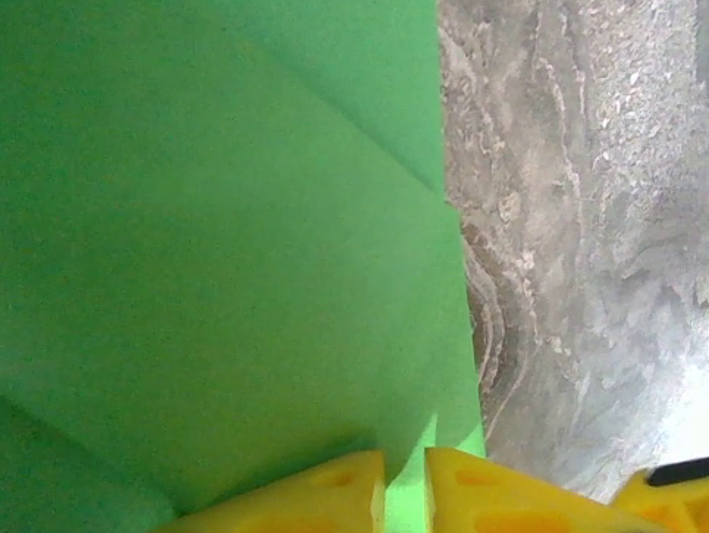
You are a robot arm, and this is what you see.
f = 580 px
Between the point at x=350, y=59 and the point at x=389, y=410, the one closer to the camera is the point at x=350, y=59.
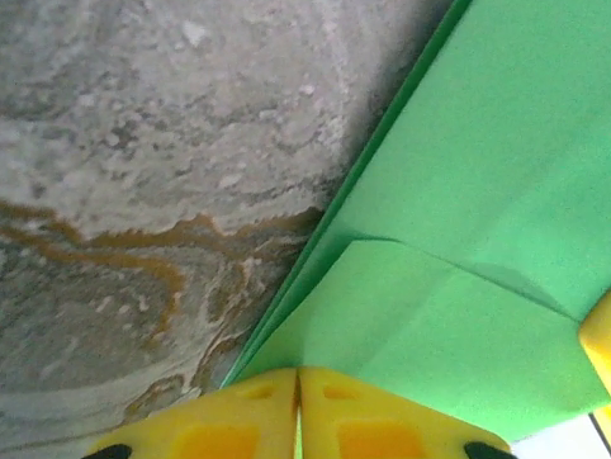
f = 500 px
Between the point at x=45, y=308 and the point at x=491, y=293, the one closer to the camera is the point at x=45, y=308.
